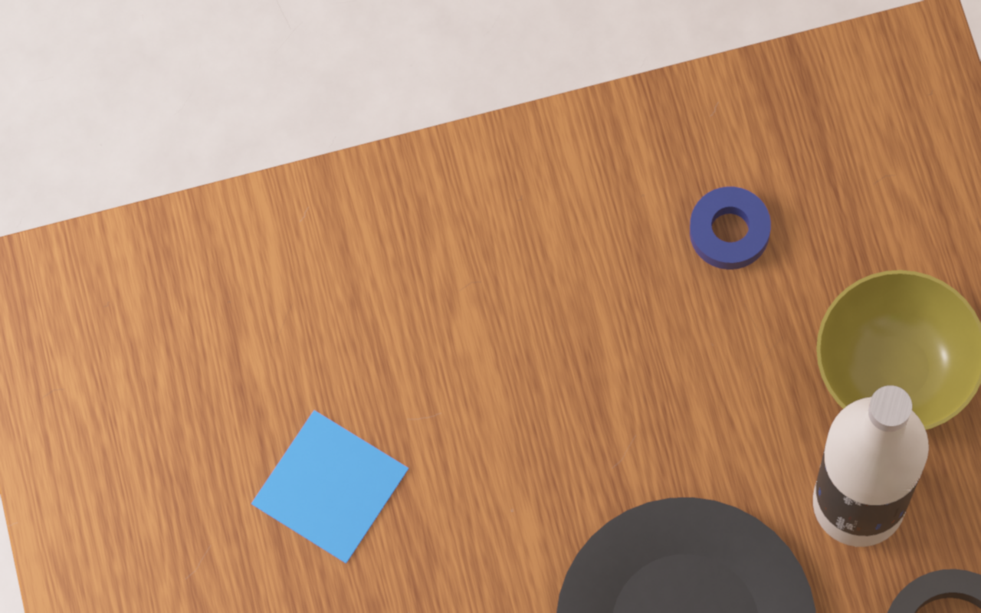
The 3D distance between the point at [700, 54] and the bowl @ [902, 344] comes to 3.2 ft.
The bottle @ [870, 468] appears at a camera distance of 6.8 ft.
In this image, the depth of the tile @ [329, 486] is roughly 7.6 ft.
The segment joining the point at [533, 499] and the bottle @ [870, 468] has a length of 1.1 ft.
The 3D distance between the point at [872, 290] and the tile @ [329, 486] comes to 1.6 ft.
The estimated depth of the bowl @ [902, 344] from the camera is 7.6 ft.
